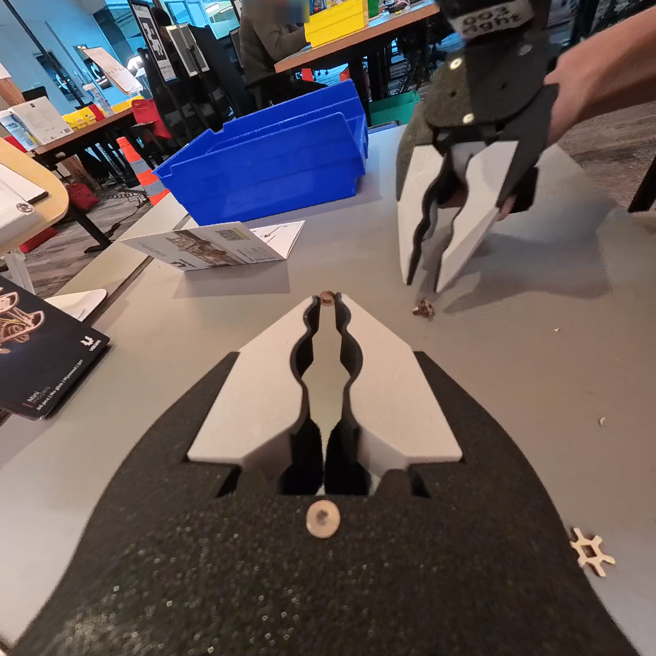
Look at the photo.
The estimated depth of the folded leaflet seen at (220, 245) from the camera is 30.5 cm.
Of the black box seen at (42, 355) and the grey table seen at (515, 372), the one sitting further away is the black box.
The range offset of the spot at pixel (375, 30) beyond the spot at pixel (94, 373) is 86.9 cm.
The z-distance from the camera to the spot at pixel (4, 617) is 16.1 cm.
The camera sees the spot at pixel (352, 169) at a depth of 36.6 cm.
The scene depth at the spot at pixel (606, 616) is 4.3 cm.
The estimated depth of the spot at pixel (539, 532) from the camera is 5.2 cm.
The camera sees the spot at pixel (394, 9) at a depth of 148.6 cm.
